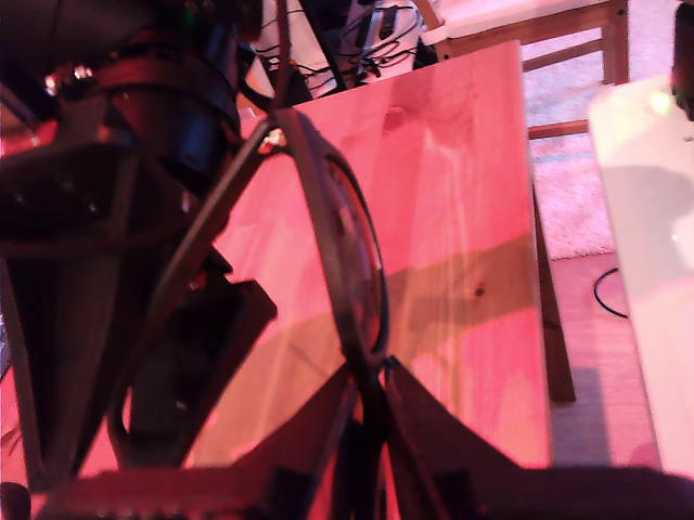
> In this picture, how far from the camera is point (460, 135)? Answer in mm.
around 439 mm
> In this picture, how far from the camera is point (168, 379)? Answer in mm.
around 163 mm
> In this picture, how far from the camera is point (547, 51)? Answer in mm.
around 1421 mm
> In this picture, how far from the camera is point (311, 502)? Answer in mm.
around 74 mm
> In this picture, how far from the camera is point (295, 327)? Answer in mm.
around 369 mm
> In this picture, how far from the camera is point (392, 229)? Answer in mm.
around 396 mm
